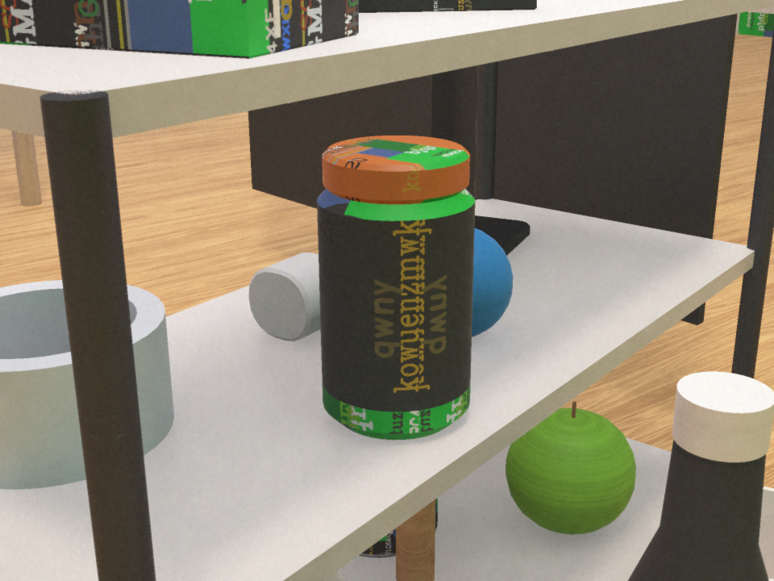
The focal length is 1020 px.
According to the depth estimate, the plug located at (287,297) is 499 mm from the camera.
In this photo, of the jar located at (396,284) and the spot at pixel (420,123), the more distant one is the spot at pixel (420,123).
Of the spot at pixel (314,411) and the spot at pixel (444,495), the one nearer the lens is the spot at pixel (314,411).
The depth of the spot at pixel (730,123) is 1952 mm.
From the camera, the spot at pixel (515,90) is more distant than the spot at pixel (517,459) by 218 mm.
